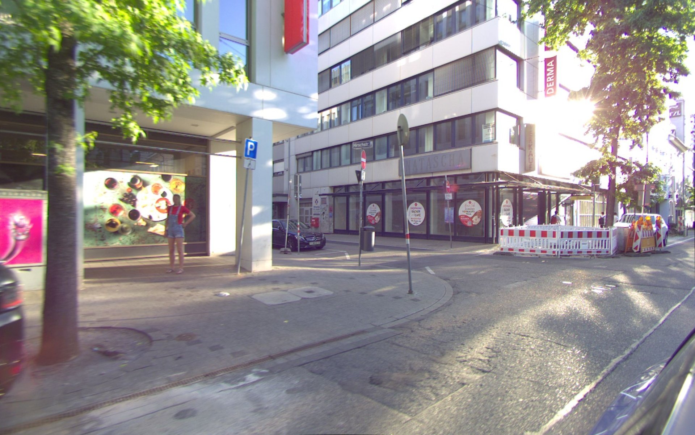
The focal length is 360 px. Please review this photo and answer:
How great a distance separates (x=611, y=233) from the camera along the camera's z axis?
46.1ft

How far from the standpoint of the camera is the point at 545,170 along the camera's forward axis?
832 inches

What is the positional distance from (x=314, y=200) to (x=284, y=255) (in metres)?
16.9

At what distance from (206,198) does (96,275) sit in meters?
4.53

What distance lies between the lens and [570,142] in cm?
2435

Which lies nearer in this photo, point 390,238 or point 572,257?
point 572,257

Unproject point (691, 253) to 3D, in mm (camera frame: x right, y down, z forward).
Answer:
(13922, 1551, 14357)

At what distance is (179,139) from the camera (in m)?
11.4

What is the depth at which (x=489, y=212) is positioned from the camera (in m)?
18.6

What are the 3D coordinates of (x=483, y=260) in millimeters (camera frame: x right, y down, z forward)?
(4729, 1509, 12091)

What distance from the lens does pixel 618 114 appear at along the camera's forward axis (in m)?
14.4

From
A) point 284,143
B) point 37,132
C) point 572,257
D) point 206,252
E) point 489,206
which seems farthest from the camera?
point 284,143

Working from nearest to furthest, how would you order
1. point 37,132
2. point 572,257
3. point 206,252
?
1. point 37,132
2. point 206,252
3. point 572,257

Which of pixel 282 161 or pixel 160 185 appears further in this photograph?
pixel 282 161

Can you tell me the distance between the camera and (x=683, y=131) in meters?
56.9

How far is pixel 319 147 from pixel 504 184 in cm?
1555

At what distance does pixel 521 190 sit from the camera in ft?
66.6

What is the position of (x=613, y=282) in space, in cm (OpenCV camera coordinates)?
(626, 154, 831)

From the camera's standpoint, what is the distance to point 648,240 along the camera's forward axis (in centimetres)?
1505

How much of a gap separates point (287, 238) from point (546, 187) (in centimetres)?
1404

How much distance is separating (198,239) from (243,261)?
3.19 m

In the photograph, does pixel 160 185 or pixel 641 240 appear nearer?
pixel 160 185

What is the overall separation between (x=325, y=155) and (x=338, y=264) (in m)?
19.0
